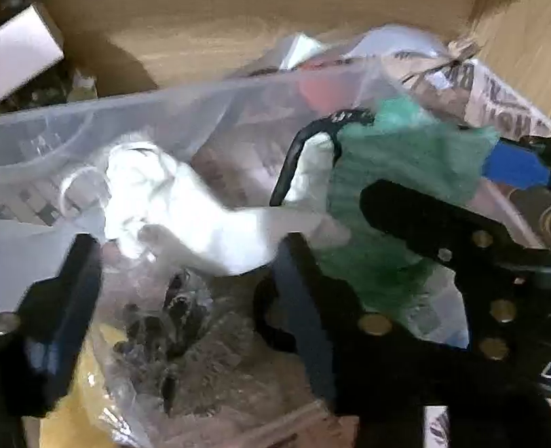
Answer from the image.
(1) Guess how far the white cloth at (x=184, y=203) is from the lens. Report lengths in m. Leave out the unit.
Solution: 0.157
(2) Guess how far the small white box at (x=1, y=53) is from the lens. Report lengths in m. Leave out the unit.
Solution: 0.168
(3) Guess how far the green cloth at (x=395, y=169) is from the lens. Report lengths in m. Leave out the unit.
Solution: 0.174
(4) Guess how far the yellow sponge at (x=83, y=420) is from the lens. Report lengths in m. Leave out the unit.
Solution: 0.132
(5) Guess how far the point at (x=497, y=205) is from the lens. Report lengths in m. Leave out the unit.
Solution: 0.201
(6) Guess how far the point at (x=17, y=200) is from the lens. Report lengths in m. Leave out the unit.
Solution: 0.203
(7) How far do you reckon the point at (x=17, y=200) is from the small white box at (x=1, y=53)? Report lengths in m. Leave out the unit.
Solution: 0.084
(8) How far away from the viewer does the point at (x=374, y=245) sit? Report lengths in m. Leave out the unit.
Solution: 0.167
